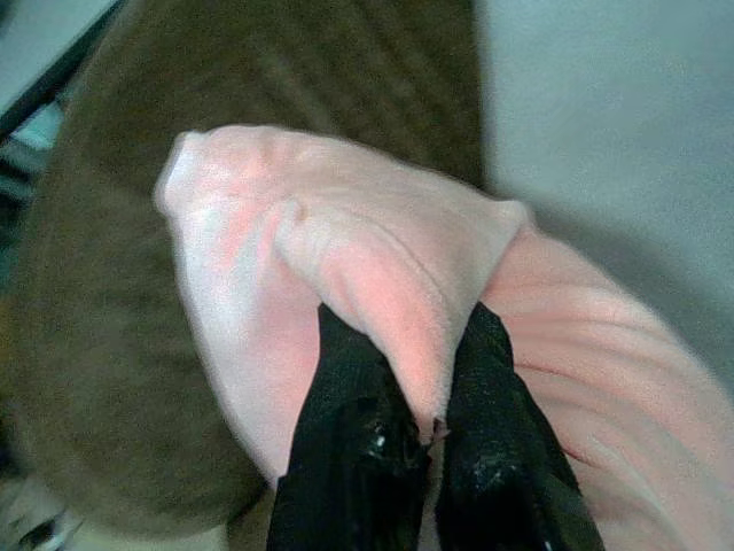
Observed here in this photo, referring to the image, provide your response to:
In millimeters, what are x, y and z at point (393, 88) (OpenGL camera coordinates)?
(20, 160, -402)

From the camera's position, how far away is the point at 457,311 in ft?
0.225

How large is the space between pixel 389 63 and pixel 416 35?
3.1cm

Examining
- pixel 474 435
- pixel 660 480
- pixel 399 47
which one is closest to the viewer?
pixel 474 435

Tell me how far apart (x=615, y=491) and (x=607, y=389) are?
26 millimetres

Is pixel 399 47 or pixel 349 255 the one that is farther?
pixel 399 47

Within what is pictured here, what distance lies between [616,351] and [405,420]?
6.9cm

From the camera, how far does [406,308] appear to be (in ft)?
0.216

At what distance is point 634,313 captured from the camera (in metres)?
0.113

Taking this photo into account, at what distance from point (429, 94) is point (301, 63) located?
11.6cm

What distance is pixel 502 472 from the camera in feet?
0.189

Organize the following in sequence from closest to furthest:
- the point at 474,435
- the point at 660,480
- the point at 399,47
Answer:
the point at 474,435
the point at 660,480
the point at 399,47

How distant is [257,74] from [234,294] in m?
0.350

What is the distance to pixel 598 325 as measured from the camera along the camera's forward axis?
0.370 ft

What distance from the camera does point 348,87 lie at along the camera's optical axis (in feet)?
1.339

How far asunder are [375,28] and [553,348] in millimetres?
357

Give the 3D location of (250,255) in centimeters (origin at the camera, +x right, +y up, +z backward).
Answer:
(-3.2, 0.5, -12.5)

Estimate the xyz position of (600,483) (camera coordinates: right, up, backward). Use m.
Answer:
(0.040, -0.036, -0.080)

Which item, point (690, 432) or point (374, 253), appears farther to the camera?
point (690, 432)

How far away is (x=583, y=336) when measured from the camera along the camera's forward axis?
0.111m

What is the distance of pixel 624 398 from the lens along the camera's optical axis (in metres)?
0.097

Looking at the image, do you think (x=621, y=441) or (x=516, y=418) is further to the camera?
(x=621, y=441)

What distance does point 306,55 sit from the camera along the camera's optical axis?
403mm
